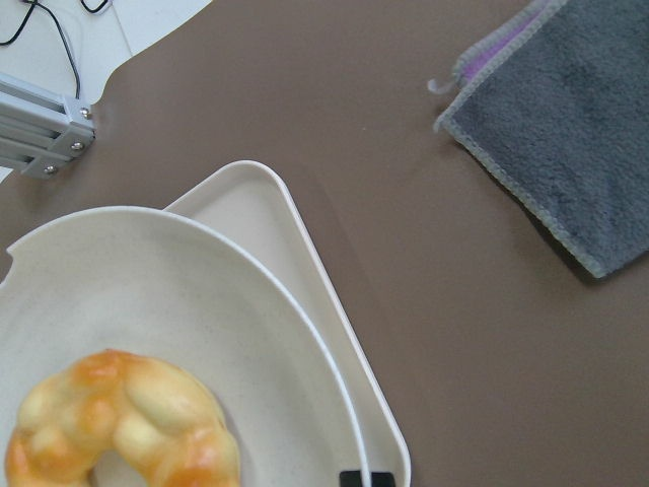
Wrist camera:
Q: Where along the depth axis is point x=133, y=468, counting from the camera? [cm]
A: Roughly 19.0 centimeters.
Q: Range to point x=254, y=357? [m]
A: About 0.198 meters.
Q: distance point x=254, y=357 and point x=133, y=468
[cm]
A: I get 6.5 centimeters.
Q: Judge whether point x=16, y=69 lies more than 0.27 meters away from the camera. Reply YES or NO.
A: YES
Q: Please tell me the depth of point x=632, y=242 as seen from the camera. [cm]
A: Close to 20.5 centimeters.
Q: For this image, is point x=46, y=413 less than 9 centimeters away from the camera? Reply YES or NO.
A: NO
